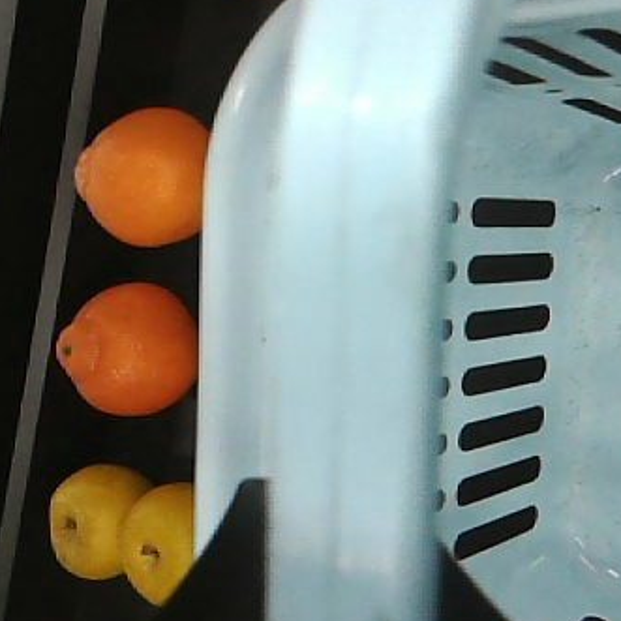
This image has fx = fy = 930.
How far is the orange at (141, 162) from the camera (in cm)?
61.3
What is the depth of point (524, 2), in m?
0.185
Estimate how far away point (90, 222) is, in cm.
67.1
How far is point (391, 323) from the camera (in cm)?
7.3
